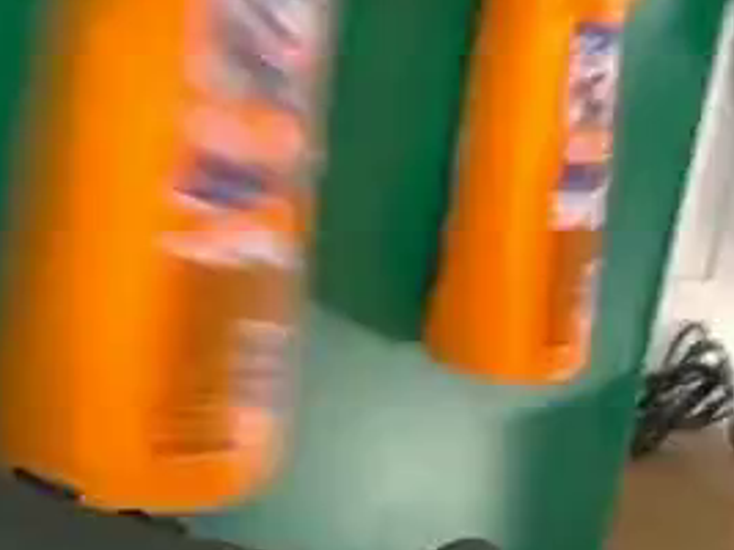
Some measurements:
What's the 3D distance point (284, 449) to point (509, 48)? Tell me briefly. Estimated: 20.6 centimetres.
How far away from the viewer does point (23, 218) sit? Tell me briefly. It's roughly 39.8 centimetres from the lens.
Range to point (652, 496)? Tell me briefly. I'd say 83.9 centimetres.
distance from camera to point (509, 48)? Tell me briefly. 55.1 centimetres, roughly.
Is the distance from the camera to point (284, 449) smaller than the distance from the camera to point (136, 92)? no
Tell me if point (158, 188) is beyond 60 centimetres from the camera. no
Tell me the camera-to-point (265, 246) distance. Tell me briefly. It's roughly 39.8 centimetres from the lens.
